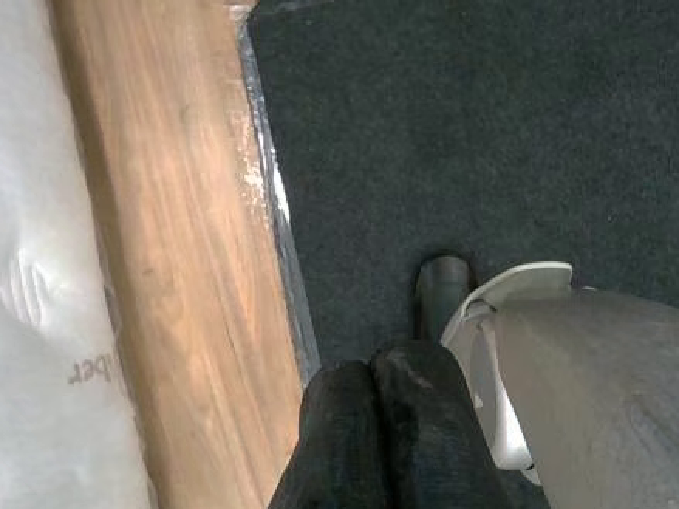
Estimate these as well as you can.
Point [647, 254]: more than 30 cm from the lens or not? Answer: yes
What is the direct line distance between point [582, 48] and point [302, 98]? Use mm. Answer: Somewhere around 278 mm.
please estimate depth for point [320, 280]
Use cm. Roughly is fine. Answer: 63 cm, roughly.
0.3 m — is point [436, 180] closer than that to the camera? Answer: no
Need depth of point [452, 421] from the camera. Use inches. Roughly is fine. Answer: About 3 in.
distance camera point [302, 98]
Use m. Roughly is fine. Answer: Roughly 0.62 m.
